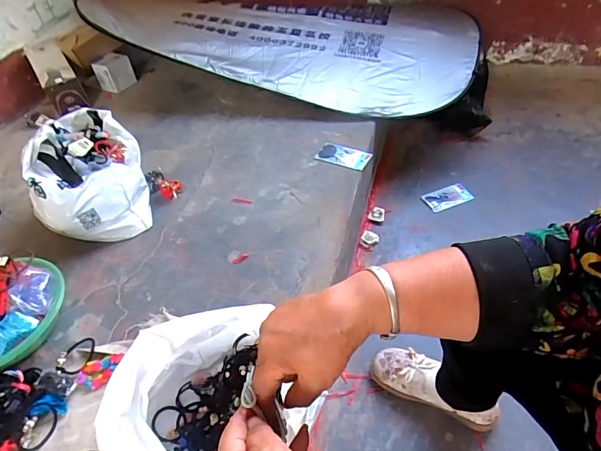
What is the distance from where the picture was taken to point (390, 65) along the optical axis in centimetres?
128.8

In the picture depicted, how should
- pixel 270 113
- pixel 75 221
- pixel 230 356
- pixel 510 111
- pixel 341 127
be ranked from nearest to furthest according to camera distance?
pixel 230 356 < pixel 75 221 < pixel 341 127 < pixel 270 113 < pixel 510 111

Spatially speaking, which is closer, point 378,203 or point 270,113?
point 378,203

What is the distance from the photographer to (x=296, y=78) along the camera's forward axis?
1.27 metres

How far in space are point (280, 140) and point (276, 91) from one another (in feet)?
0.67

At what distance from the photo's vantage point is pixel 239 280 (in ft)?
2.60

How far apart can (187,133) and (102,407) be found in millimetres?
920

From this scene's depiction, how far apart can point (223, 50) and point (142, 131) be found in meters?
0.40

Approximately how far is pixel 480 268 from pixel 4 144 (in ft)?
4.91

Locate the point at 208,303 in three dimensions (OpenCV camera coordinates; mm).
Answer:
(-174, 148, 748)

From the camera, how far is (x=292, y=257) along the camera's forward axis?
81.9cm

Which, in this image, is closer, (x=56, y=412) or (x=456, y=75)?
(x=56, y=412)

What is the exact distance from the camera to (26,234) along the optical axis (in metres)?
0.94

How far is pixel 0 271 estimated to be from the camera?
0.70m

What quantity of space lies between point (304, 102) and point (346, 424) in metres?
0.89

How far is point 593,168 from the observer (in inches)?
47.51

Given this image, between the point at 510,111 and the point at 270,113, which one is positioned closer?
the point at 270,113

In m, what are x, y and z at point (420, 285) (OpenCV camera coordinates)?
(0.097, 0.049, 0.316)

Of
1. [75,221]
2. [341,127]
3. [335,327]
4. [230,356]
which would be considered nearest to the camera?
[335,327]

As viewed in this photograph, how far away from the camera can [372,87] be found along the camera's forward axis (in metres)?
1.23

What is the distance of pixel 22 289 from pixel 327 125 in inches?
33.07

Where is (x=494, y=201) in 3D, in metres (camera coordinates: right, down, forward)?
(0.570, -0.070, 1.156)

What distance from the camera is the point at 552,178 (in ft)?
3.87
